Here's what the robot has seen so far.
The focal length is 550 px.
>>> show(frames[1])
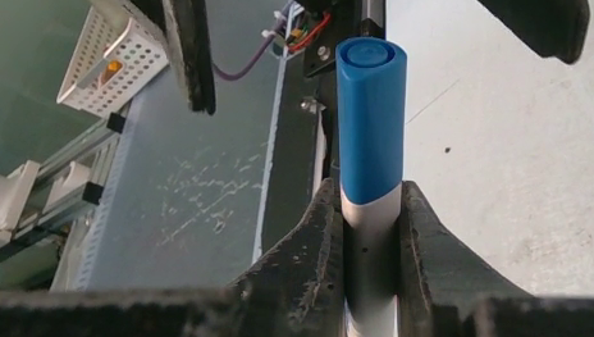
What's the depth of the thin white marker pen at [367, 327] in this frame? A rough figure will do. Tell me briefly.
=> 12 centimeters or so.
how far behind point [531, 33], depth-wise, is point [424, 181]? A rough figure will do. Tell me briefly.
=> 27 centimeters farther.
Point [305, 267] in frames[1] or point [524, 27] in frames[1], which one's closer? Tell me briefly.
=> Pretty sure it's point [305, 267] in frames[1].
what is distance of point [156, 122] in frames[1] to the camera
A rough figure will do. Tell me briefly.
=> The camera is 81 centimeters from point [156, 122] in frames[1].
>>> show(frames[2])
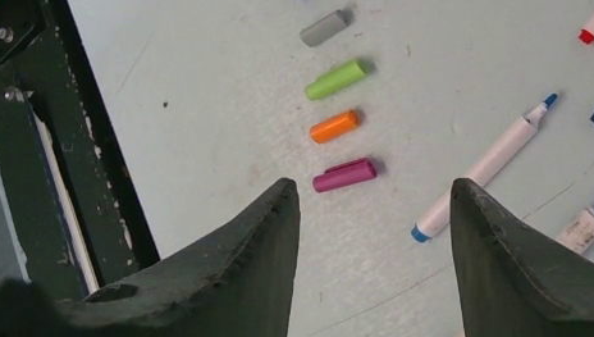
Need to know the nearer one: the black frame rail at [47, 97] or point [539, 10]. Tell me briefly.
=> Point [539, 10] is closest.
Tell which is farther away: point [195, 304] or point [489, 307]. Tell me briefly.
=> Point [489, 307] is further.
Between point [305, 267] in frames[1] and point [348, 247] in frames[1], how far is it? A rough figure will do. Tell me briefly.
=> ~3 centimeters
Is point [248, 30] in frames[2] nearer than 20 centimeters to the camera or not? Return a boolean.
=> False
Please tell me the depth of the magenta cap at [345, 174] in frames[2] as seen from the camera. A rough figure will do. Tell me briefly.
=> Roughly 34 centimeters from the viewpoint.
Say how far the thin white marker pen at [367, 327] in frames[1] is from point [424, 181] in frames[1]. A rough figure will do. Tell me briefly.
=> Roughly 28 centimeters in a straight line.
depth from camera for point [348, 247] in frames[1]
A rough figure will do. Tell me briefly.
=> That's 11 centimeters.
